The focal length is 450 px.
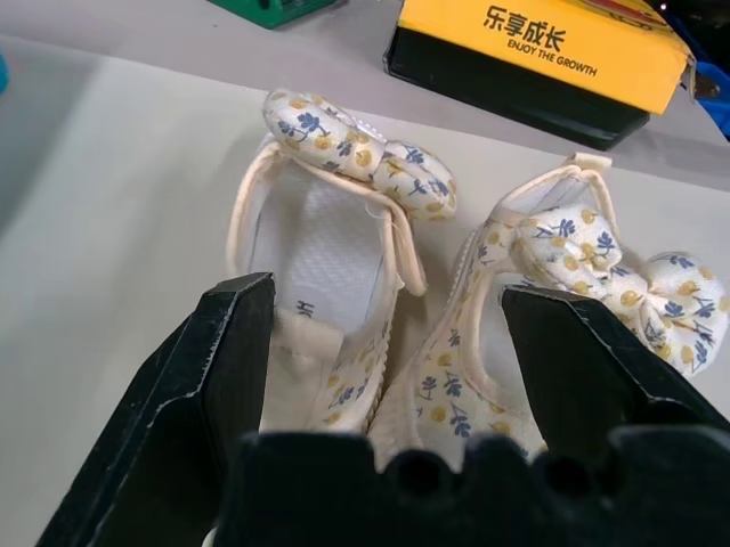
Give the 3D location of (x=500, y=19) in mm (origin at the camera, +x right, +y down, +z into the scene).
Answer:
(85, -153, 270)

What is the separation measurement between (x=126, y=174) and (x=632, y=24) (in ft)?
1.000

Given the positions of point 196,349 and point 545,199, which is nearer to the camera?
point 196,349

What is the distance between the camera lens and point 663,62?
28.0cm

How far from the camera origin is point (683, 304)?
139 mm

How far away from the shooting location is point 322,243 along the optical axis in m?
0.182

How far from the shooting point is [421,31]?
27.7 centimetres

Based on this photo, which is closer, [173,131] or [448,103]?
[173,131]

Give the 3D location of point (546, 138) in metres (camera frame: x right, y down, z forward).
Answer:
(0.137, -0.098, 0.327)

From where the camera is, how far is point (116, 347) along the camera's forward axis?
0.157 metres

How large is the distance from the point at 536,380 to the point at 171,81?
25.6 centimetres

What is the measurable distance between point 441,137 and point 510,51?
0.065 m

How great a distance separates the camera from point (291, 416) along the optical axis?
0.494 feet

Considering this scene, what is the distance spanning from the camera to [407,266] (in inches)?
6.89

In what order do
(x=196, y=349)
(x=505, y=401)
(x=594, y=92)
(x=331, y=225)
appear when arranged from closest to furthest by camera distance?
(x=196, y=349)
(x=505, y=401)
(x=331, y=225)
(x=594, y=92)

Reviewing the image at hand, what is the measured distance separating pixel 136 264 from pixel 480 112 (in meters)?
0.265

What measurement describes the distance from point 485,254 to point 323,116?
7.0 centimetres

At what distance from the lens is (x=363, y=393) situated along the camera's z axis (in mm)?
145

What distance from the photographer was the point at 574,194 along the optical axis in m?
0.167

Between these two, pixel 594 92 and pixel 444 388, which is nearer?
pixel 444 388

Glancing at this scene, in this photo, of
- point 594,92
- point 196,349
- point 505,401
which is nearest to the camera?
point 196,349

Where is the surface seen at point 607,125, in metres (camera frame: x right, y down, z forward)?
(0.173, -0.102, 0.310)

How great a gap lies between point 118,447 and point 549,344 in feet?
0.235
